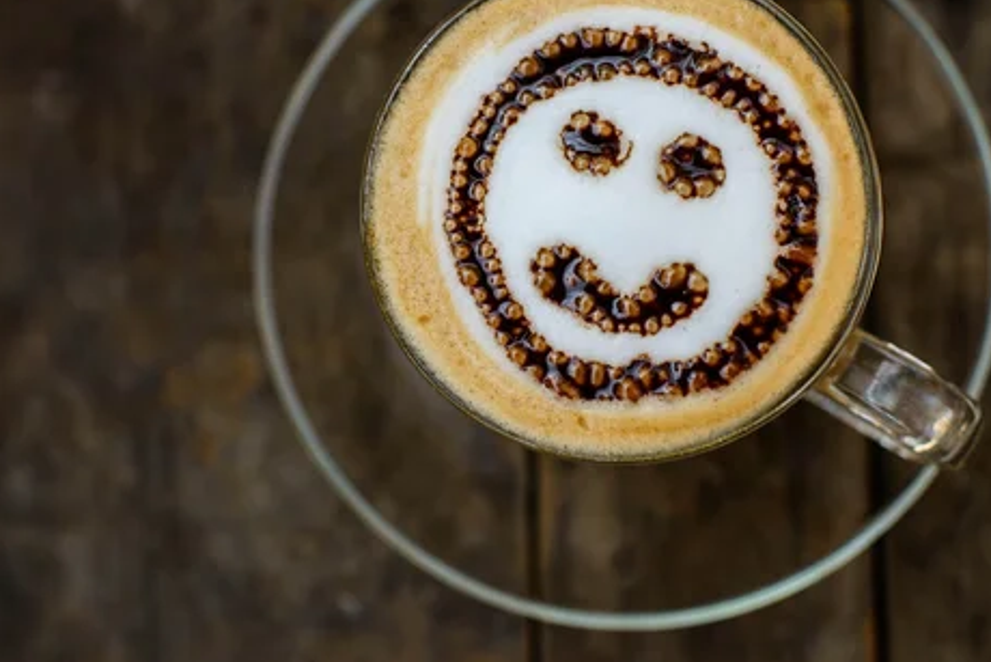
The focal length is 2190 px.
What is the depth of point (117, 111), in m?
0.433
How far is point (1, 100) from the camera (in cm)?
43.6
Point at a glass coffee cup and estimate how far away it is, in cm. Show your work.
Position in the image: (578, 89)
Edges: (406, 67), (966, 451)
Size in pixels = sqrt((966 - 406)^2 + (451 - 67)^2) = 679 px
Physical size: about 11.6 cm
Depth = focal length * physical size / size in pixels = 2190 * 11.6 / 679 = 37.4 cm
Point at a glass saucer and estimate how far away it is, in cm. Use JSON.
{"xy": [481, 471], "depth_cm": 42.1}
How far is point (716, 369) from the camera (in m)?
0.372
